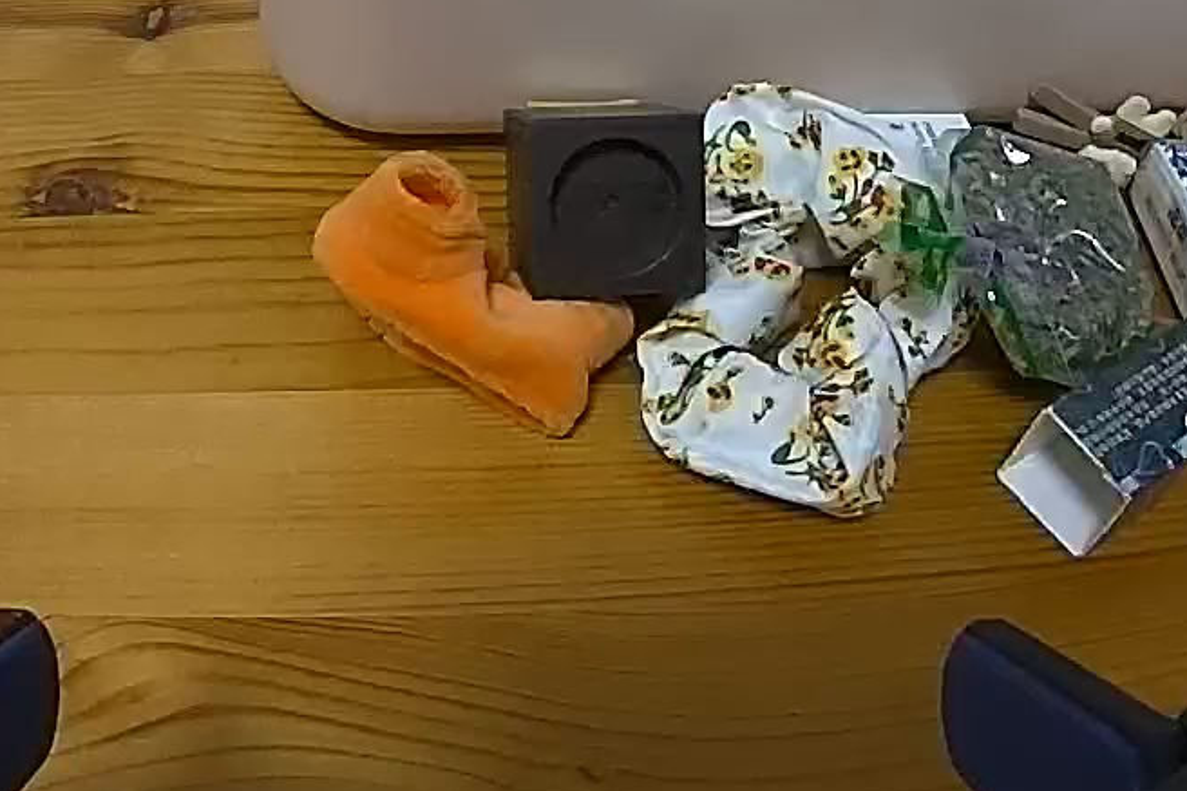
If the camera were centred on the dark square block at x=612, y=201 and should pan to centre the floral scrunchie, which pan direction would be an error, left or right?
Answer: left
Turning the image 90 degrees counterclockwise, in which half would the floral scrunchie land, top or bottom?
Answer: top
